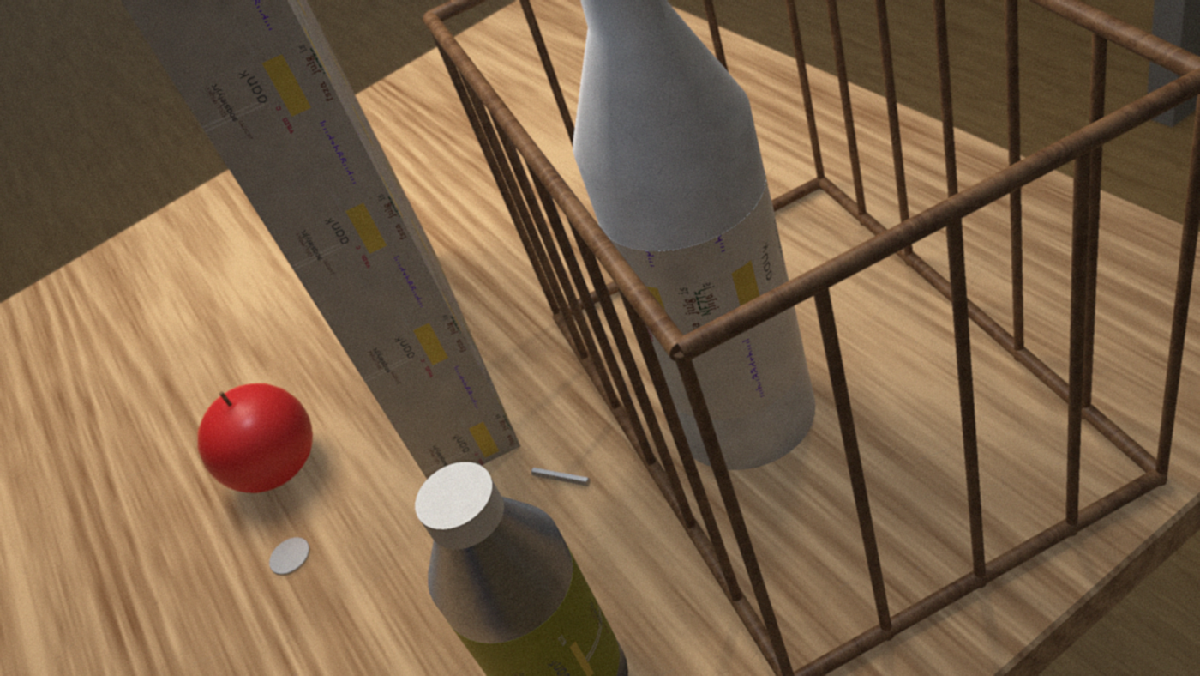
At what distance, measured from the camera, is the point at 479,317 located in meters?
0.690

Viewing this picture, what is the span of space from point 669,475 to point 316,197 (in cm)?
20.0

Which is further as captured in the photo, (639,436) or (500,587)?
(639,436)

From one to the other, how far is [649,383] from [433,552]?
0.731 feet

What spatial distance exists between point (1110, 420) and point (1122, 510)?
0.045m

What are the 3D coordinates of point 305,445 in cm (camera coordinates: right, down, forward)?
(-16.9, 6.2, 61.7)

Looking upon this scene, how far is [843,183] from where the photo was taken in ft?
2.238

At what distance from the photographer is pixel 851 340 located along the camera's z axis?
1.925 ft

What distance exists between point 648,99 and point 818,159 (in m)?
0.283

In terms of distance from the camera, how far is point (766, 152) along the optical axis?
2.387 ft

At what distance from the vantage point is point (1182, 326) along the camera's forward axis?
0.407 m

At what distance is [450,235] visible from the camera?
2.506ft

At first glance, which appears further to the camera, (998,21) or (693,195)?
(998,21)

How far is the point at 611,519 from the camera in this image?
1.796 ft

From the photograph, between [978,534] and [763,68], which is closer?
[978,534]

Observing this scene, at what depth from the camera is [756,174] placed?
44.6cm

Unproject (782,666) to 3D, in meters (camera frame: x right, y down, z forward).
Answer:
(0.074, 0.134, 0.440)
